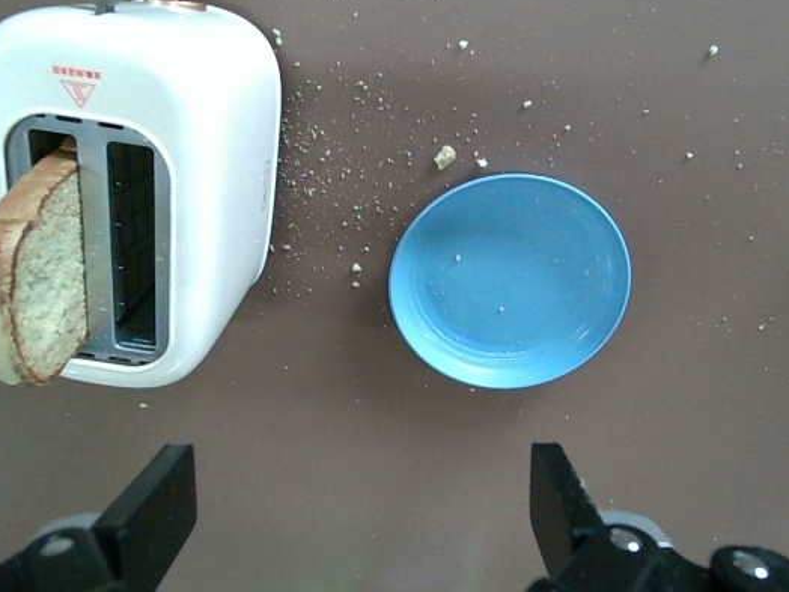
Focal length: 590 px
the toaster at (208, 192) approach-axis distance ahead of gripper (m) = 0.161
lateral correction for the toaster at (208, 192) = left
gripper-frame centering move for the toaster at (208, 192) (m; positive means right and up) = (-0.095, 0.073)
